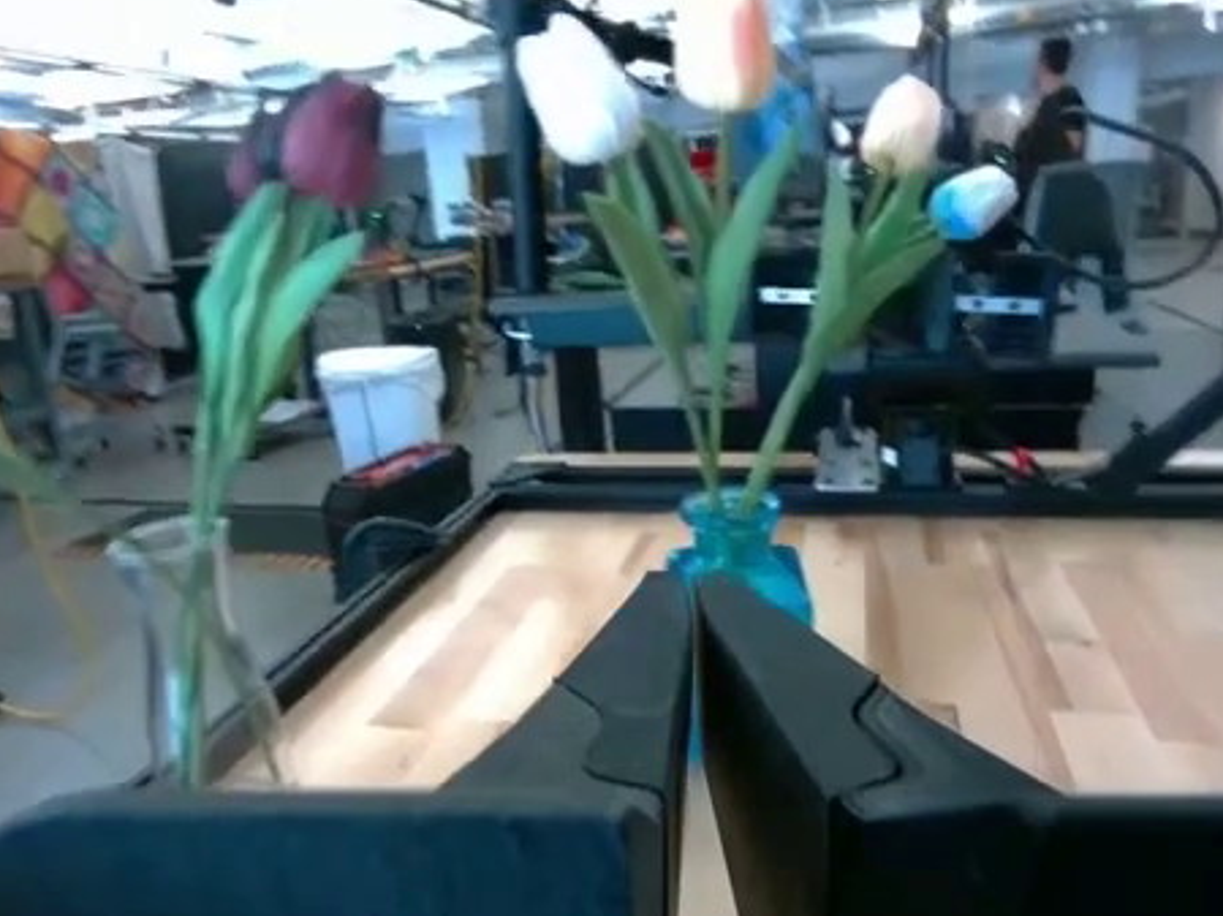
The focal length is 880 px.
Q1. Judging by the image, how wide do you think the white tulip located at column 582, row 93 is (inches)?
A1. 1.2in

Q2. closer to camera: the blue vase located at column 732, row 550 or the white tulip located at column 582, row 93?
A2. the white tulip

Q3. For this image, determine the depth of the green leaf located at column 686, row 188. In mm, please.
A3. 320mm

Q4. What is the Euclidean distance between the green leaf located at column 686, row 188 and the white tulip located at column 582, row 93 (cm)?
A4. 5.8cm

